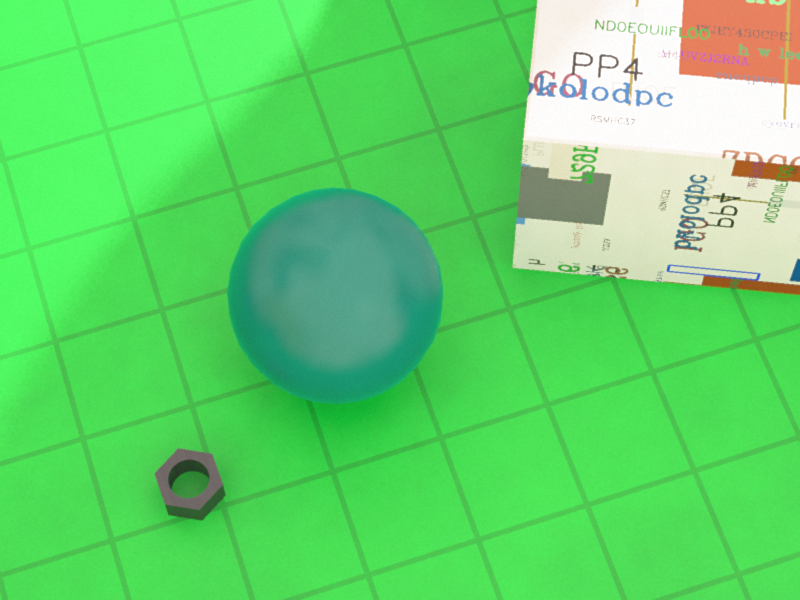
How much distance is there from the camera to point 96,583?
1.761 ft

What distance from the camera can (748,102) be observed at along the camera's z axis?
1.693 feet

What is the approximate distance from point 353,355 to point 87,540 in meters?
0.090

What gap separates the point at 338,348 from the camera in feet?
1.694

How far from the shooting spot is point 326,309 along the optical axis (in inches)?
20.20

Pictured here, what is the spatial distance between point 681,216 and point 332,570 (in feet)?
0.427

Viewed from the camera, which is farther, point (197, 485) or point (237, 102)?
point (237, 102)

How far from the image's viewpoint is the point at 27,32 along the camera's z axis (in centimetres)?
61.3

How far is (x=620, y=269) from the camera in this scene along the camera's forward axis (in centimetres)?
56.9

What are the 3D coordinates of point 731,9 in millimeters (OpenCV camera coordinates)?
(85, -75, 528)

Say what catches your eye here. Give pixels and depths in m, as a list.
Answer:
- nut [184, 465]: 0.546 m

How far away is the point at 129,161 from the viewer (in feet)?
1.945

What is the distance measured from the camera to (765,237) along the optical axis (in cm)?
54.3

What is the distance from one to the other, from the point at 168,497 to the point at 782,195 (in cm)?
17.7

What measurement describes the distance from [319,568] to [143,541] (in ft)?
0.155

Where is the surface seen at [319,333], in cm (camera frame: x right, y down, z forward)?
(-2.0, 0.8, 51.5)

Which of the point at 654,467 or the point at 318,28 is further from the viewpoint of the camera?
the point at 318,28

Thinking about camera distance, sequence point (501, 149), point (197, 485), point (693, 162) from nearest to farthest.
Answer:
point (693, 162) < point (197, 485) < point (501, 149)
